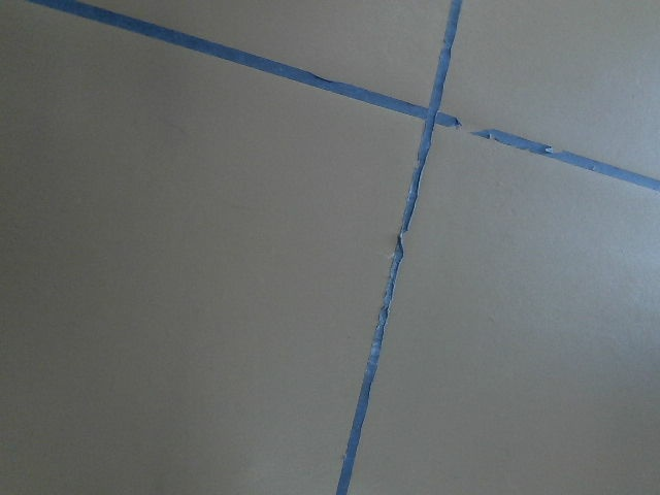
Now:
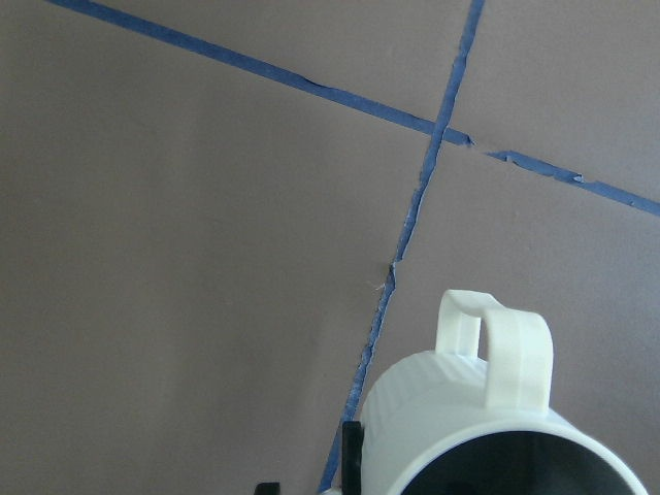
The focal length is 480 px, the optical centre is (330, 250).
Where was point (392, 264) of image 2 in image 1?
[399, 235]
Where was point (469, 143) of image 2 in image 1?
[457, 125]
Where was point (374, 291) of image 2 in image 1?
[386, 260]
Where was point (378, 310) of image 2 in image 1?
[391, 277]
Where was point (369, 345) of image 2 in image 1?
[385, 308]
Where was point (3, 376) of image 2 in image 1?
[60, 366]
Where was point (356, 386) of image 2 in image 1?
[376, 344]
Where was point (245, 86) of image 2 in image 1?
[262, 84]
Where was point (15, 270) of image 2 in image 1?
[64, 267]
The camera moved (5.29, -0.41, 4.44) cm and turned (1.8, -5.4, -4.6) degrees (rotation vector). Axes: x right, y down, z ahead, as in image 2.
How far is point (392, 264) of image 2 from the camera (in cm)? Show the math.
Match in image 1: (399, 235)
Lens distortion: small
Without the rotation = (399, 235) rotated by (-1.8, 5.4, 4.6) degrees = (446, 257)
Parallax in x = 446 − 392 = 54 px
Pixels from centre = 446 − 330 = 116 px
Depth = (focal length × move right − pixels from centre × move ahead) / parallax = (480 × 5.29 − 116 × 4.44) / 54 = (2539.2 − 515.04) / 54 = 2024.16 / 54 = 37.5 cm
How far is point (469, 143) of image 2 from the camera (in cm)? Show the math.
Match in image 1: (457, 125)
Lens distortion: small
Without the rotation = (457, 125) rotated by (-1.8, 5.4, 4.6) degrees = (515, 150)
Parallax in x = 515 − 469 = 46 px
Pixels from centre = 515 − 330 = 185 px
Depth = (focal length × move right − pixels from centre × move ahead) / parallax = (480 × 5.29 − 185 × 4.44) / 46 = (2539.2 − 821.4) / 46 = 1717.8 / 46 = 37.3 cm
